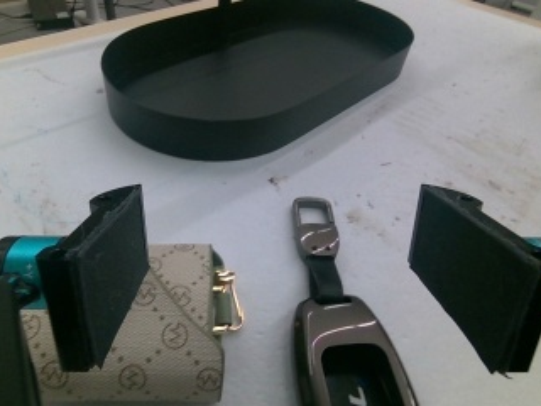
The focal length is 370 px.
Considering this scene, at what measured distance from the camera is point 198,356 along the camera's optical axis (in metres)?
0.12

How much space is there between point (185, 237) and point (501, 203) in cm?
19.5

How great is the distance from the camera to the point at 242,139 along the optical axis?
8.73 inches

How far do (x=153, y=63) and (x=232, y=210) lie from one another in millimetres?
166

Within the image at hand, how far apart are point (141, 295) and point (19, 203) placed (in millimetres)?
110

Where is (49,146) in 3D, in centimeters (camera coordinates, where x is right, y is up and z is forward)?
(-13.7, 3.5, 21.9)

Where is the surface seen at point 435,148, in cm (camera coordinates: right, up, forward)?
(11.8, 4.0, 27.2)

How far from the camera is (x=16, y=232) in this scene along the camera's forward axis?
0.566 ft

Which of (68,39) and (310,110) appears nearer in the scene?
(310,110)

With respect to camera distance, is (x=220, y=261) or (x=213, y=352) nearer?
(x=213, y=352)

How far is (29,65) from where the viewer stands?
0.28 meters

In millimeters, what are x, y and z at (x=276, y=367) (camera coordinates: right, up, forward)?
(2, -66, 146)

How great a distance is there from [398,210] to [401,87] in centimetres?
16.2

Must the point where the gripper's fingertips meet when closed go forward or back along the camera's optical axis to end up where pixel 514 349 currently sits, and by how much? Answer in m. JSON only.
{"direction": "back", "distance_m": 0.040}

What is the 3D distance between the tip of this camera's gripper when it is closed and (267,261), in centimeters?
7.1

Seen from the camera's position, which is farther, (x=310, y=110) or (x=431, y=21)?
(x=431, y=21)

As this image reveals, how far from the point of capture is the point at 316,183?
22.7 cm

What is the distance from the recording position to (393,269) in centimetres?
18.9

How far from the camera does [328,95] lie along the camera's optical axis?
0.26 m

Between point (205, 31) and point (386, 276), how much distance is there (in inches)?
10.20

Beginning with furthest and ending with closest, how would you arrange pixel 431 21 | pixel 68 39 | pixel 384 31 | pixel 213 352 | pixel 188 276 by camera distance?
1. pixel 431 21
2. pixel 384 31
3. pixel 68 39
4. pixel 188 276
5. pixel 213 352

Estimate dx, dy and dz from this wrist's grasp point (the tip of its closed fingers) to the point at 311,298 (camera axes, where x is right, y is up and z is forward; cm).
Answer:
(1.5, -3.3, 4.4)

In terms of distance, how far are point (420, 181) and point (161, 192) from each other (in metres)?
0.16

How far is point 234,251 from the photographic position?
18.3cm

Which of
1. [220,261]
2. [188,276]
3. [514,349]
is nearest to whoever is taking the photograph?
[514,349]

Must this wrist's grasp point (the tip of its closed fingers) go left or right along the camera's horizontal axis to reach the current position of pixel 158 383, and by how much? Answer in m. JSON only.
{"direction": "left", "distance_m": 0.039}

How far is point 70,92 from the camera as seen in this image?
10.36 inches
